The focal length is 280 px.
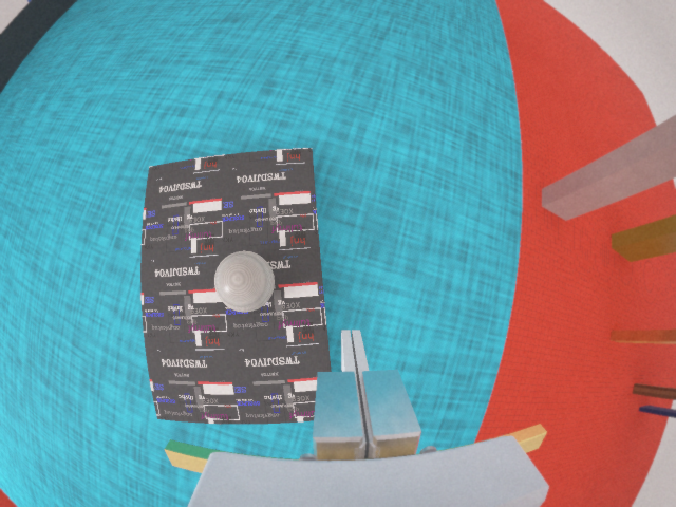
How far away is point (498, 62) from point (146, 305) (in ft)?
1.827

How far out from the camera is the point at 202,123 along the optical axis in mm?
245

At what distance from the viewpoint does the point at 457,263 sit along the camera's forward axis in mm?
251

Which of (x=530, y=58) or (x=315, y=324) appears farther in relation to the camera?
(x=530, y=58)

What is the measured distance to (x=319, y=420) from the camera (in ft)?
0.247

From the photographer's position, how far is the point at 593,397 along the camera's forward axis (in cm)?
104.6

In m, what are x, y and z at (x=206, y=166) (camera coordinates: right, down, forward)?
(-0.116, -0.077, 0.221)

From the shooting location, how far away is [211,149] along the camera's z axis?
0.242m

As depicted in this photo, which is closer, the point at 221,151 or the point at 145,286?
the point at 145,286

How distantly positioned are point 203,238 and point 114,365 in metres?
0.162

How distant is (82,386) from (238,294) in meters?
0.235

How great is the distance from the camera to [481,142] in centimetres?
28.2

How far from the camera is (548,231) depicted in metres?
1.160

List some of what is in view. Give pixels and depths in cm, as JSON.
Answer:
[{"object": "book", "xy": [187, 313], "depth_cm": 19.9}, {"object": "ball", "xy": [244, 281], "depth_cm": 16.8}]

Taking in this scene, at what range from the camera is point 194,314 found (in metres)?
0.199

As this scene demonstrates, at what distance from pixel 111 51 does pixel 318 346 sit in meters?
0.517

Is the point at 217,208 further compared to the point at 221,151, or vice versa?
the point at 221,151

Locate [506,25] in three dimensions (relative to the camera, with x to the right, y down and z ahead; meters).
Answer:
(1.440, -1.946, 1.518)
